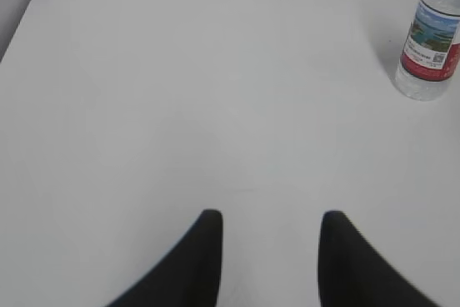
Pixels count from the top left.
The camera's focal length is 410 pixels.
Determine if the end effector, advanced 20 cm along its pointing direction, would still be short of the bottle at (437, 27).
yes
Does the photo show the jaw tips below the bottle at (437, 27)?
yes
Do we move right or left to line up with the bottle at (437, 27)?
right
